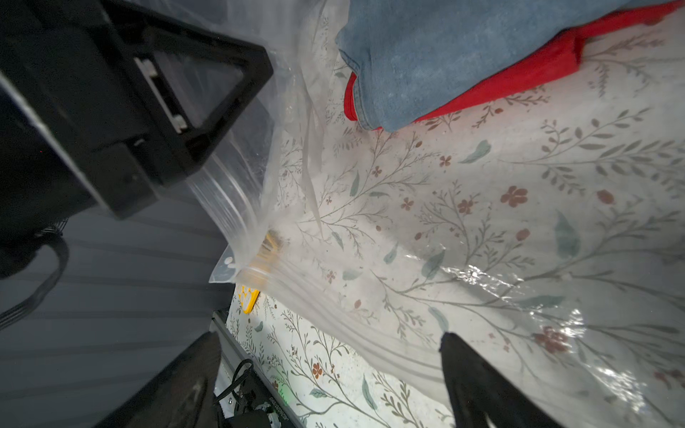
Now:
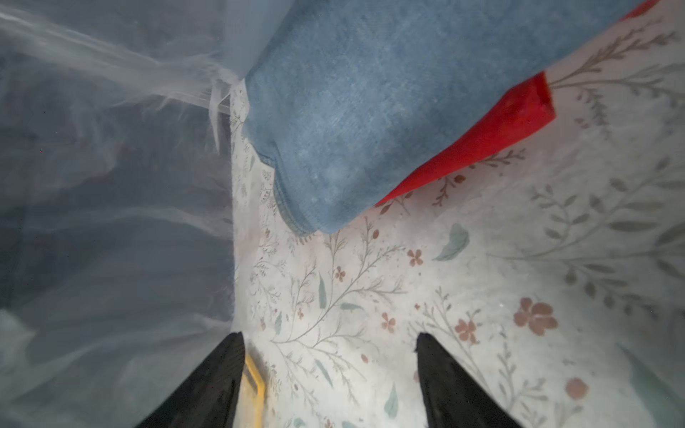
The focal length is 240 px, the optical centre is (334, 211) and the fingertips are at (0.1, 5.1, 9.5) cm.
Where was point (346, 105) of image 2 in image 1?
[447, 26]
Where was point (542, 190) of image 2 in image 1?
[550, 122]
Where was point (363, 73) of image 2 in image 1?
[470, 5]
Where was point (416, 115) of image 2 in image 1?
[498, 38]
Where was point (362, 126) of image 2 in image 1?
[455, 41]
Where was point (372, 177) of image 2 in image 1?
[448, 78]
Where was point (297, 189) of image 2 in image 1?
[376, 87]
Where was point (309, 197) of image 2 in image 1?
[387, 93]
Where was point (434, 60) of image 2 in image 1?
[523, 3]
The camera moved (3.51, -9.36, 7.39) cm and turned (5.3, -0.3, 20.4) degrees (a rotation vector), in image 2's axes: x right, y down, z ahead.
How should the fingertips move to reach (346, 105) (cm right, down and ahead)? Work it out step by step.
Same point in image 1: (447, 26)
Lens distortion: small, but non-square pixels can throw off triangulation
Depth ≈ 14.4 cm
Right of the camera ≈ 0.8 cm
Down from the camera ≈ -5.9 cm
Offset = (right, down, depth) − fingertips = (0.8, -5.9, 14.4) − (0.1, 5.1, 9.5) = (0.7, -11.0, 4.9) cm
Between the fingers? no
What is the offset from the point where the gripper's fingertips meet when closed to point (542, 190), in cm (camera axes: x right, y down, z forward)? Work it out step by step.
Same point in image 1: (550, 122)
Lens distortion: small
Without the rotation = (550, 122) rotated by (-5.3, 0.3, -20.4) degrees = (504, 79)
Disparity in y = 79 − 190 = -111 px
Pixels from centre = 79 − 211 = -132 px
Depth = (focal length × move down − pixels from centre × move ahead) / disparity = (240 × (-9.36) − (-132) × 7.39) / (-111) = (-2246.4 − (-975.48)) / (-111) = -1270.92 / (-111) = 11.4 cm
Right of the camera = (x − centre x) × depth / focal length = (542 − 334) × 11.4 / 240 = 9.9 cm
Down from the camera = (y − centre y) × depth / focal length = (190 − 211) × 11.4 / 240 = -1.0 cm
Offset = (right, down, depth) − fingertips = (9.9, -1.0, 11.4) − (0.1, 5.1, 9.5) = (9.8, -6.1, 1.9) cm
Between the fingers? no
